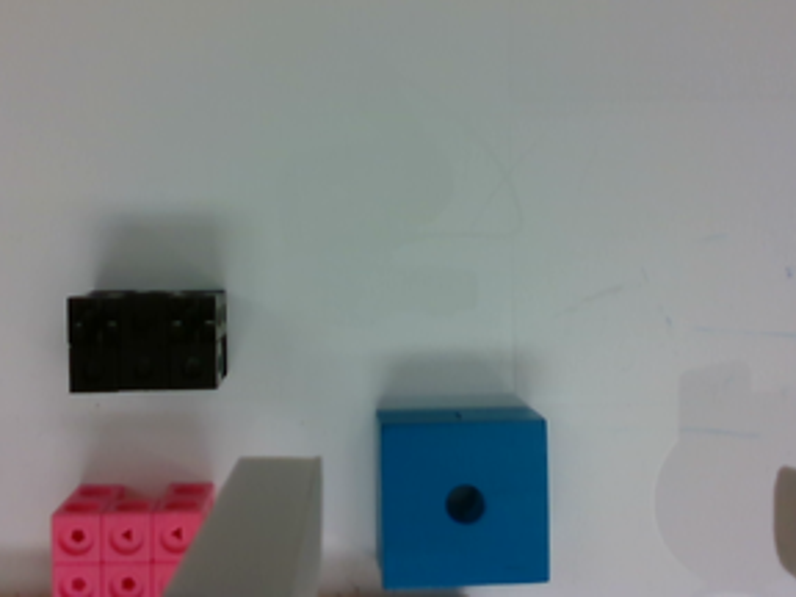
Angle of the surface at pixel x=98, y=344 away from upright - 86 degrees
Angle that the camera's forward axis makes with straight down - 7 degrees
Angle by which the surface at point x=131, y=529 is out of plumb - 81 degrees
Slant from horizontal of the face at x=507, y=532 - 1 degree
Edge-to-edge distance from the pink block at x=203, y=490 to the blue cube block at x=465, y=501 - 71 mm
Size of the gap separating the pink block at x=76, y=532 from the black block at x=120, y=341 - 47 mm
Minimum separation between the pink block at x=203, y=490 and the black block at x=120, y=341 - 50 mm
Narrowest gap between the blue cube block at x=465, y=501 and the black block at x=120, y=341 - 68 mm
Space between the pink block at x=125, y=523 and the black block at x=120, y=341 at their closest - 46 mm
